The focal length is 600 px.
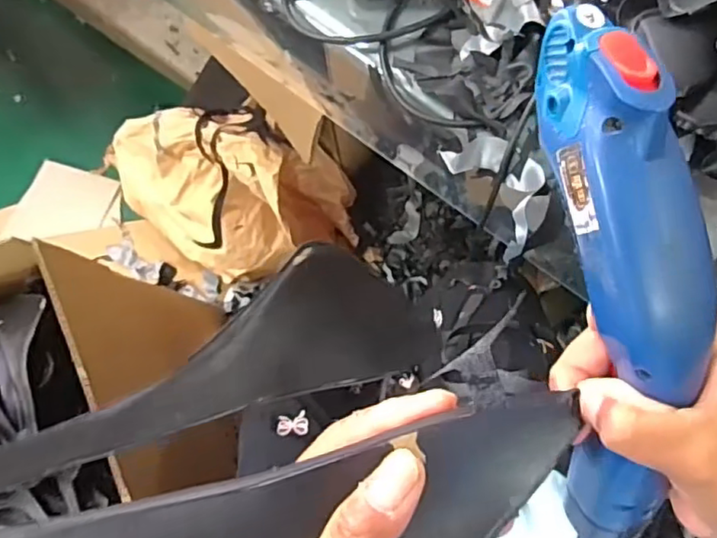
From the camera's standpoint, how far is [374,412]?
0.21 m

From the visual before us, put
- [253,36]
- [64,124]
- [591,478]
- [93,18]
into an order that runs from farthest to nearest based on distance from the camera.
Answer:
1. [64,124]
2. [93,18]
3. [253,36]
4. [591,478]

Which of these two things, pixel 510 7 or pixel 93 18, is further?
pixel 93 18

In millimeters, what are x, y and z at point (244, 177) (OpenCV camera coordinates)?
(-166, -144, 980)

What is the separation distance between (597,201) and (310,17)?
0.35 m

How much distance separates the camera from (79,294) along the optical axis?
74.9cm

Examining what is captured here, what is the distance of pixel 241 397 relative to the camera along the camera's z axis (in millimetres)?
252

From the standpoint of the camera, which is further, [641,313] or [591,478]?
[591,478]

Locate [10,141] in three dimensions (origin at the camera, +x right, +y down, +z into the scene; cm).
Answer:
(-76.2, -29.3, 152.6)

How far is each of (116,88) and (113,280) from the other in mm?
1156

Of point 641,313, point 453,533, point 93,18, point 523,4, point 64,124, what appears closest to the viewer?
point 641,313

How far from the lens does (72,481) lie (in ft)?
2.45

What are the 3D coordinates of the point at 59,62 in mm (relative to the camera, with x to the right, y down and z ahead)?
(-730, -525, 1673)

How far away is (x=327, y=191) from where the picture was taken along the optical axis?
3.487 feet

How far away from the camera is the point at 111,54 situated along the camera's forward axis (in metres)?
1.81

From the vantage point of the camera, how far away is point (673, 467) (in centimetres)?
18.6

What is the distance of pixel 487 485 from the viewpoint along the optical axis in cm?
21.1

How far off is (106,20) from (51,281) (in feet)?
2.74

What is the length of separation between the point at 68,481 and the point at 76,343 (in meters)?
0.16

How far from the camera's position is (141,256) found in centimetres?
135.3

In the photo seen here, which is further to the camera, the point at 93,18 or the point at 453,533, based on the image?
the point at 93,18

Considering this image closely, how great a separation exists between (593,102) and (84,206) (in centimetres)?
139.1

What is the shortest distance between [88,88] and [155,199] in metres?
0.68
